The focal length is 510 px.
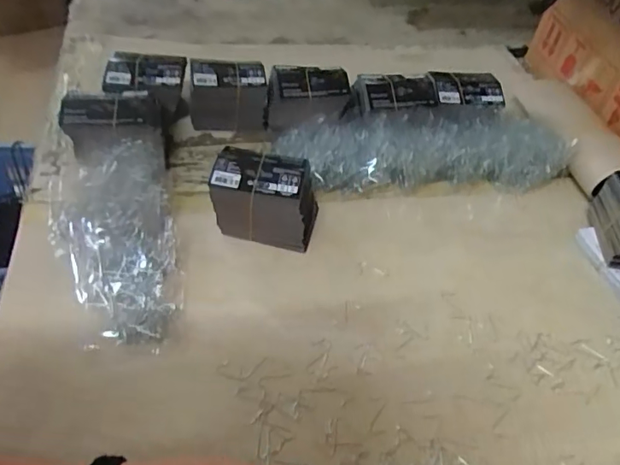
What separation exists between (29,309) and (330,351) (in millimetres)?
294

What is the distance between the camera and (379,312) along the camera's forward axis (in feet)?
1.763

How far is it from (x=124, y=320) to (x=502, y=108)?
55.4 centimetres

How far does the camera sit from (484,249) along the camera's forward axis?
2.009 ft

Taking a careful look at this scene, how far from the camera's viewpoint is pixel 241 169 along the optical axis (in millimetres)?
557

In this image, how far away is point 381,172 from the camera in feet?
2.098

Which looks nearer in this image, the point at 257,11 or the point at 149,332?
the point at 149,332

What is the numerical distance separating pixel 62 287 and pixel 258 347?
207 millimetres

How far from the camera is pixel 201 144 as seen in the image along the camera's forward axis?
68.8cm

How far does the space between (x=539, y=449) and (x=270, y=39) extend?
29.82 inches

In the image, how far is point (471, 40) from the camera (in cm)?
101.2

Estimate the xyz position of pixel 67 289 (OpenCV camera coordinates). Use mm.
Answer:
(-243, 57, 514)

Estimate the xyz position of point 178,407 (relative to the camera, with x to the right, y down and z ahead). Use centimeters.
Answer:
(-11.5, 15.2, 44.8)

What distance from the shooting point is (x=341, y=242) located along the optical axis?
1.939 feet

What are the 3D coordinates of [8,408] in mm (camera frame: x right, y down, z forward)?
(-248, 144, 423)

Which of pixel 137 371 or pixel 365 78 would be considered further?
pixel 365 78

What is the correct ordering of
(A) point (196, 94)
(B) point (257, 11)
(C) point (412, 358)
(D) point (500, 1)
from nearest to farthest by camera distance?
(C) point (412, 358), (A) point (196, 94), (B) point (257, 11), (D) point (500, 1)

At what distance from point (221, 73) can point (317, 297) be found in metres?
0.329

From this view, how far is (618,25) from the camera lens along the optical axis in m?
0.735

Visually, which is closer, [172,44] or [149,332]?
[149,332]

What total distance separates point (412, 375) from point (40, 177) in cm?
48.1

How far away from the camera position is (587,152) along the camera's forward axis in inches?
26.19

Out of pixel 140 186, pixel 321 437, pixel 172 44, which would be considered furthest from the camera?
pixel 172 44
